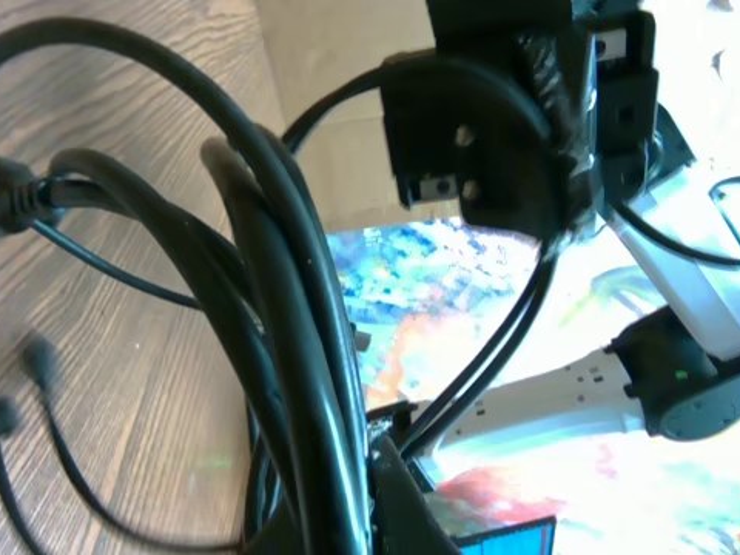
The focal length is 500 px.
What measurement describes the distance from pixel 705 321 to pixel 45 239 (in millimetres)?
416

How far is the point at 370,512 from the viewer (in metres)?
0.066

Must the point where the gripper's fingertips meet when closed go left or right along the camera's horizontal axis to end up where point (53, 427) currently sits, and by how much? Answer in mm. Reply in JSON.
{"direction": "left", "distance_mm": 147}

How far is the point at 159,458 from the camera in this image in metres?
0.322

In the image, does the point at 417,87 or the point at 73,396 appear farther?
the point at 73,396

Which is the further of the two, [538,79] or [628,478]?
[628,478]

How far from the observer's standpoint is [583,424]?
1.353 feet

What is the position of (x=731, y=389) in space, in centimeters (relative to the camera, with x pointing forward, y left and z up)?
(36.8, -26.5, -8.2)

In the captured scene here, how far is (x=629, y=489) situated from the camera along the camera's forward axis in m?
1.637

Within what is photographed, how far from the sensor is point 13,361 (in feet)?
0.701

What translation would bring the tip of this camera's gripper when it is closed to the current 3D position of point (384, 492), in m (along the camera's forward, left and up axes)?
(-0.027, -0.005, 0.005)

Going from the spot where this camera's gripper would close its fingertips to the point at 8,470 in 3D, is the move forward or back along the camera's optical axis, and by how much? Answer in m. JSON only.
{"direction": "forward", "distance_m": 0.109}

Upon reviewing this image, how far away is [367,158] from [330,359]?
2.666 ft

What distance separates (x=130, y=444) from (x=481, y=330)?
907mm

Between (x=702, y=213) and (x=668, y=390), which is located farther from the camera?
(x=668, y=390)

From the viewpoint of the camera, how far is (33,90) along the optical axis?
24.7 cm

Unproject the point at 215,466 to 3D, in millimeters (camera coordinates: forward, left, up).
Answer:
(402, 125, -153)

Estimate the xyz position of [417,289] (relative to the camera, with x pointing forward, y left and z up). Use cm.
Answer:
(106.6, -9.9, -2.5)

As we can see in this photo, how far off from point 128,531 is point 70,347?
0.371 feet

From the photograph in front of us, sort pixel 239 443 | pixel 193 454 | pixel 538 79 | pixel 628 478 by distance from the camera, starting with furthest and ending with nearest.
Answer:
pixel 628 478
pixel 239 443
pixel 193 454
pixel 538 79

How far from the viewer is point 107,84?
315mm

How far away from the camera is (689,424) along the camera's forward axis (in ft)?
1.269

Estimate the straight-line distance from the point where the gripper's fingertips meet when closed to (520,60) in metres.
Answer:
0.138

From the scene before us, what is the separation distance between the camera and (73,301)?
257mm

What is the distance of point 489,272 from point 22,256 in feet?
2.982

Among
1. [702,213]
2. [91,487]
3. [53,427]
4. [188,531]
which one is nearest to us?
[53,427]

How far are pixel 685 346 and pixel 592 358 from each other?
0.071 meters
